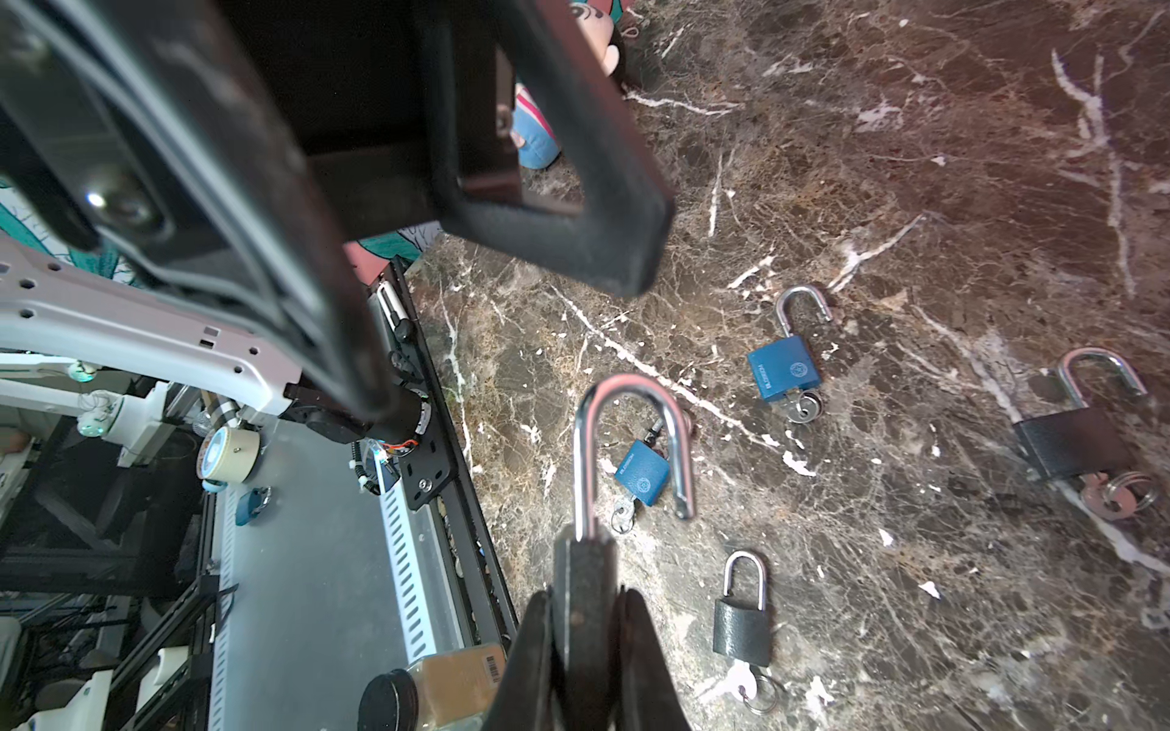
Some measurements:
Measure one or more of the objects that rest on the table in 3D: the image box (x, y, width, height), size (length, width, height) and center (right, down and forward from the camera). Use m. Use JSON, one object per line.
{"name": "blue padlock", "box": [748, 284, 84, 119], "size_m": [0.078, 0.043, 0.015], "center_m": [0.144, -0.011, 0.291]}

